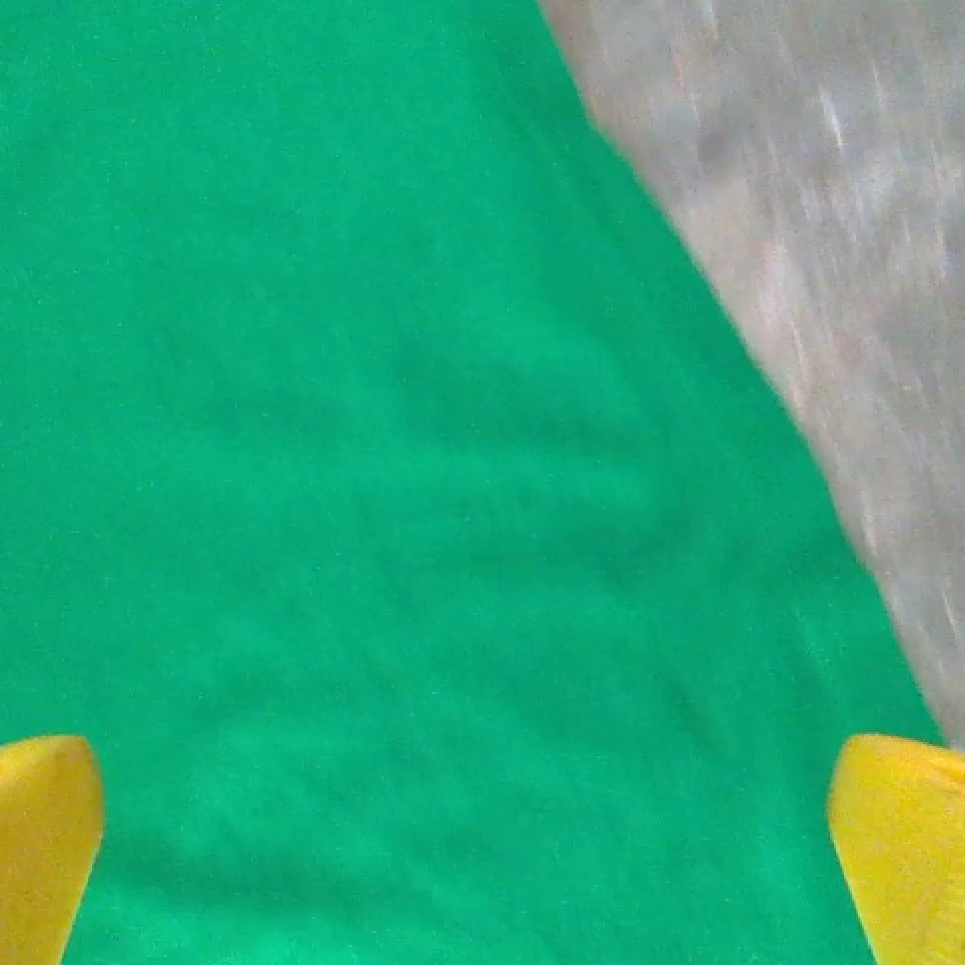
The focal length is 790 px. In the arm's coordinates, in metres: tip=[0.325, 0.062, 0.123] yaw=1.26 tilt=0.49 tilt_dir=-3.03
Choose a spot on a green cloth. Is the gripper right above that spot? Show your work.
Green cloth: pixel (298, 441)
Where the gripper would land: (558, 612)
Gap right in the picture ≈ -0.069 m
Gap up in the picture ≈ 0.044 m
Picture right, in the arm's axes = (cos(yaw), sin(yaw)) = (cos(1.26), sin(1.26)) = (0.306, 0.952)
Picture up, in the arm's axes = (-sin(yaw), cos(yaw)) = (-0.952, 0.306)
Move = gap right × picture right + gap up × picture up = -0.069 × (0.306, 0.952) + 0.044 × (-0.952, 0.306) = (-0.063, -0.052) m
Target = tip + move = (0.325, 0.062) + (-0.063, -0.052) = (0.262, 0.010) m
Distance to move = √((-0.063)² + (-0.052)²) = 0.082 m
Lined up (within 0.02 m)? 0.082 ≥ 0.02, so no
